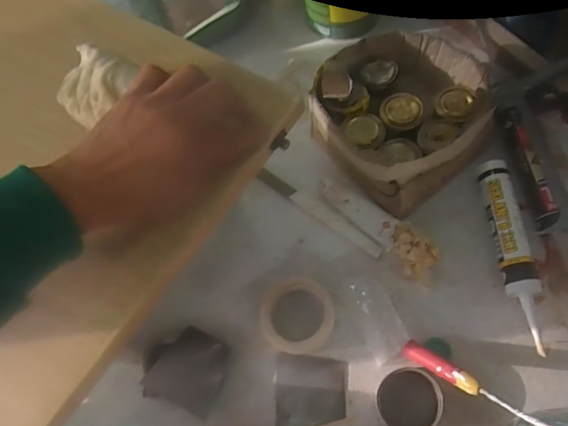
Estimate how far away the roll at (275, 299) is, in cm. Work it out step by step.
Opposite edges: (298, 275), (298, 354)
Real span ≈ 11.6 cm
Span in the image = 354 - 275 = 79 px
Focal length ≈ 430 px
Depth = focal length × real span / span in the image = 430 × 11.6 / 79 = 63.1 cm
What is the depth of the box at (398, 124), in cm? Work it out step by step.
Opposite edges: (342, 48), (461, 170)
Real span ≈ 29.0 cm
Span in the image = √((461 - 342)² + (170 - 48)²) = 170 px
Depth = focal length × real span / span in the image = 430 × 29.0 / 170 = 73.4 cm
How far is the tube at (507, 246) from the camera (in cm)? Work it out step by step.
Opposite edges: (487, 160), (543, 357)
Real span ≈ 31.2 cm
Span in the image = √((543 - 487)² + (357 - 160)²) = 205 px
Depth = focal length × real span / span in the image = 430 × 31.2 / 205 = 65.4 cm
